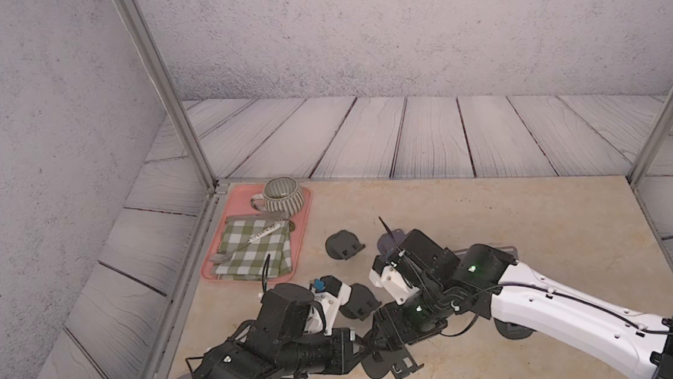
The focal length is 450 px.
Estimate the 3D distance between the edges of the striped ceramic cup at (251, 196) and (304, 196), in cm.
13.0
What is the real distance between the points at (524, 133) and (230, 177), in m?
0.815
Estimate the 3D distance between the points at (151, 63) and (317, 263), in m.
0.570
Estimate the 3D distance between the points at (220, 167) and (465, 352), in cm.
81.9
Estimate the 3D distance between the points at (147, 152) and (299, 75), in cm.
37.6
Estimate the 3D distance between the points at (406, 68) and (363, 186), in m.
0.345
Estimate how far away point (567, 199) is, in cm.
119.6
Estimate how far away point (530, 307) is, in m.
0.511
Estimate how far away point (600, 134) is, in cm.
116.3
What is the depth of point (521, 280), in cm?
52.8
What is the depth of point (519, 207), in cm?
117.9
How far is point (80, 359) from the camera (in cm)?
76.5
